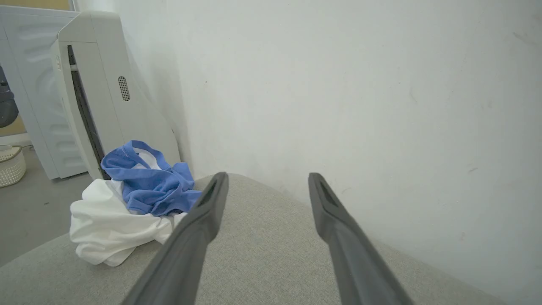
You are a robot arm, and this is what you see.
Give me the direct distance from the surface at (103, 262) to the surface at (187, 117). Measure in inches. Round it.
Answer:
Roughly 31 inches.
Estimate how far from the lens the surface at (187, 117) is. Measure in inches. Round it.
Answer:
Roughly 37 inches.
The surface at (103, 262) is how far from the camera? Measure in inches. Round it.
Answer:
Roughly 11 inches.
